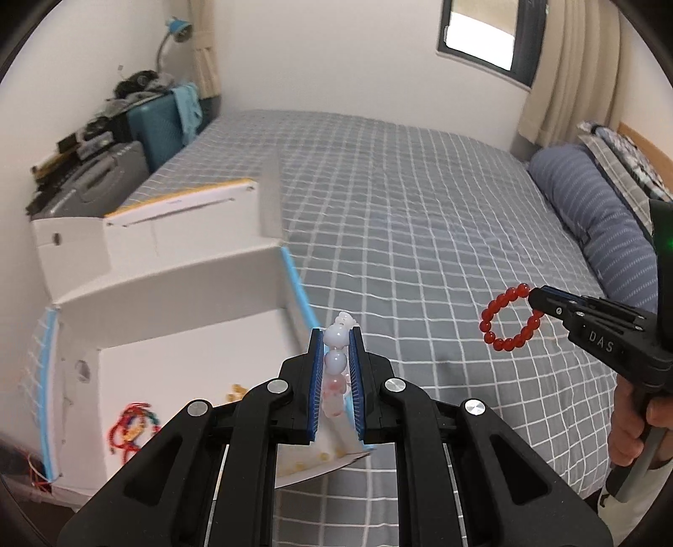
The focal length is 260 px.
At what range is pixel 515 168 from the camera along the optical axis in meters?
0.90

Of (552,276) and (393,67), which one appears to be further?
(393,67)

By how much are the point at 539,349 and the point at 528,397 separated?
0.350ft

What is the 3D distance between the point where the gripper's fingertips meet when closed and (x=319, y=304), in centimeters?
25.8

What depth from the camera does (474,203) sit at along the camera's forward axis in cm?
69.4

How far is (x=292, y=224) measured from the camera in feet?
1.75

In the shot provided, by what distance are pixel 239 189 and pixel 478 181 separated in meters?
0.81

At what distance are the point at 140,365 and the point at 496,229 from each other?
2.759 ft

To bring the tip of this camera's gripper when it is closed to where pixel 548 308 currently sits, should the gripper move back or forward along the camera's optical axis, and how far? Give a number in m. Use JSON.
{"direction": "forward", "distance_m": 0.026}

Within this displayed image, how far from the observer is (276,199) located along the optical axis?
0.30 m

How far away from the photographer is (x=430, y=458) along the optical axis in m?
0.05

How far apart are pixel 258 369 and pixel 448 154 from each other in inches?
39.17

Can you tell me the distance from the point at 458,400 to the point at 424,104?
115.7 cm

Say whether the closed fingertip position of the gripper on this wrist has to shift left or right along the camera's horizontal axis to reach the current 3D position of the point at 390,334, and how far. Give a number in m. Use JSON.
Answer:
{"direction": "right", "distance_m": 0.082}

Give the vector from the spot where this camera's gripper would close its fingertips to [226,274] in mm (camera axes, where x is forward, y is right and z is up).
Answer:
(155, -127, 38)

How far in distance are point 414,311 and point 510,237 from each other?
44.0 centimetres

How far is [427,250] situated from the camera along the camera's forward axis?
50.8cm

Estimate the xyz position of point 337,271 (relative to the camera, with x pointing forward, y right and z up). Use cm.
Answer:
(44.1, 0.5, 0.9)

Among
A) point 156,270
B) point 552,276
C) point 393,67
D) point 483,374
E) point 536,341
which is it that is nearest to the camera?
point 156,270

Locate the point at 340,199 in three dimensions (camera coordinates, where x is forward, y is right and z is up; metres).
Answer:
(0.622, 0.014, 0.192)

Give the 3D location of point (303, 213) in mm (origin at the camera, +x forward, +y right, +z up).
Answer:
(564, -70, 140)

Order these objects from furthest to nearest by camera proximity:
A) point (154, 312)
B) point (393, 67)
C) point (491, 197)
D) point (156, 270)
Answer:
1. point (393, 67)
2. point (491, 197)
3. point (154, 312)
4. point (156, 270)

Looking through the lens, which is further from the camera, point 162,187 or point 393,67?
point 393,67

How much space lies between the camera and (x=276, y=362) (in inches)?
12.53

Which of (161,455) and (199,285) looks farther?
(199,285)

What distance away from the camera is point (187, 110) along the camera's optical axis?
2.504 feet

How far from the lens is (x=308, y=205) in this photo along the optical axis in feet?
1.94
